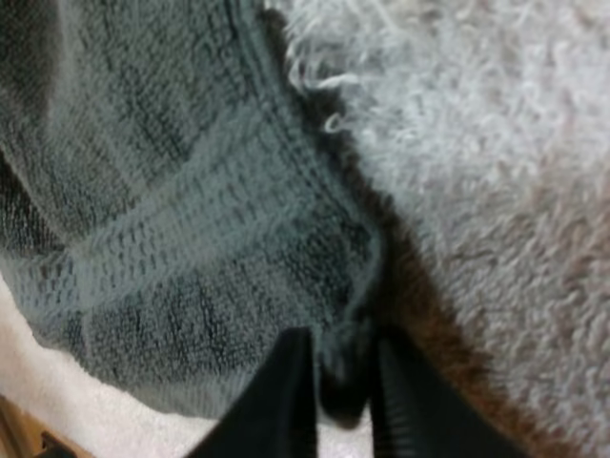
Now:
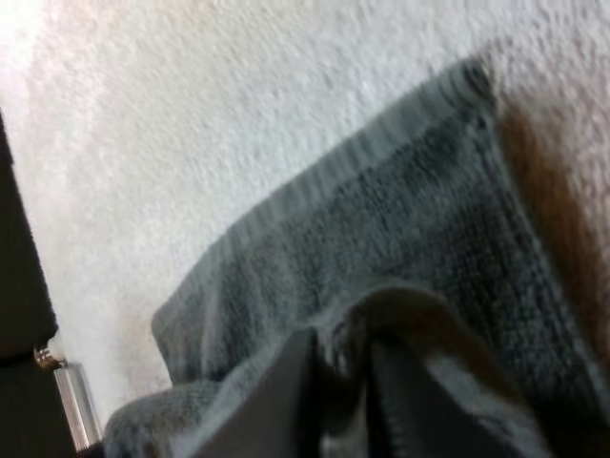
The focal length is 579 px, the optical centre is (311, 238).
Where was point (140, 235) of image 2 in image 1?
out of view
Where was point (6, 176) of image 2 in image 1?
out of view
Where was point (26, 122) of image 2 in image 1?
out of view
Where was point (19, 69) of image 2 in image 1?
out of view
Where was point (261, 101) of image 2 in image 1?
out of view
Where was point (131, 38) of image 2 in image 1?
out of view
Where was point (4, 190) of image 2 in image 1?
out of view
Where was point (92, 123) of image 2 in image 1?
out of view
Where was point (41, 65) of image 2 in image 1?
out of view
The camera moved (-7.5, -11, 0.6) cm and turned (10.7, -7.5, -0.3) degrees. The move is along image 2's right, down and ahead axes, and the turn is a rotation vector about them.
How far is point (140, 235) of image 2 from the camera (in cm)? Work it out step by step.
Match in image 1: out of view, so can't triangulate
Estimated depth ≈ 34.4 cm
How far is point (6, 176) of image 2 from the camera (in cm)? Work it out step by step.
Match in image 1: out of view, so can't triangulate
Estimated depth ≈ 64.3 cm
